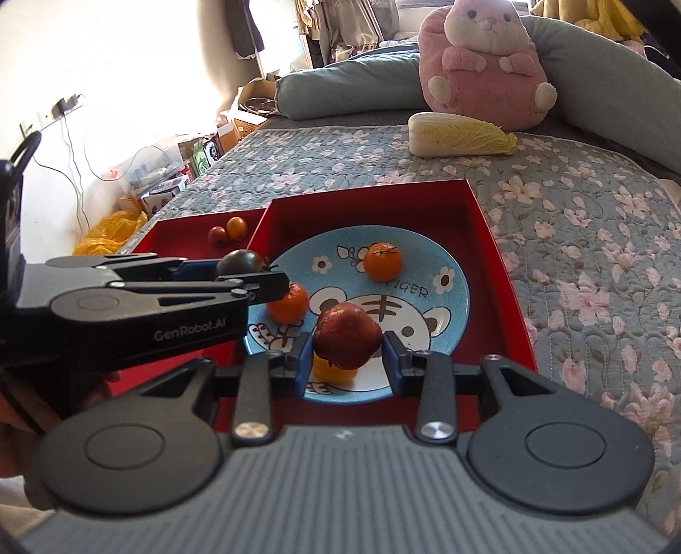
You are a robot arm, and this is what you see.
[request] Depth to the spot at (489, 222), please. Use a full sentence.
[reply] In camera coordinates, the spot at (489, 222) has a depth of 37.3 centimeters.
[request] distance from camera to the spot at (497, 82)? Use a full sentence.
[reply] The spot at (497, 82) lies at roughly 52.5 centimeters from the camera.
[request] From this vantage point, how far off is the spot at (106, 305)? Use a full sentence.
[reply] The distance between the lens and the spot at (106, 305) is 9.6 centimeters.
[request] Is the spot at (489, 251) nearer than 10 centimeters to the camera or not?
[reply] No.
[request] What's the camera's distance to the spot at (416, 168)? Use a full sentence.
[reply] Along the camera's viewing axis, the spot at (416, 168) is 50.8 centimeters out.
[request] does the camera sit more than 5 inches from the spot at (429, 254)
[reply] Yes.
